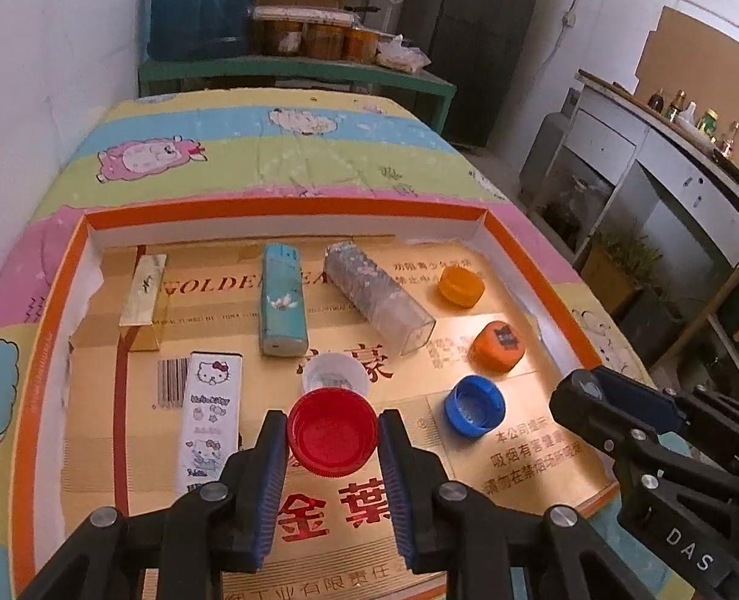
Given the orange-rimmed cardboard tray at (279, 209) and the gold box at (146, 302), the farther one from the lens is the orange-rimmed cardboard tray.
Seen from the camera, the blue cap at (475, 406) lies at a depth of 17.9 centimeters.
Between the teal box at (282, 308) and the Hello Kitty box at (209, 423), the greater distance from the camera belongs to the teal box.
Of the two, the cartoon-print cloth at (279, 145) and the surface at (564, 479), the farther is the cartoon-print cloth at (279, 145).
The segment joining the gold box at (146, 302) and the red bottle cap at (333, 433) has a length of 11.4 centimeters.
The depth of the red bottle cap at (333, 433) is 11.7 centimeters.
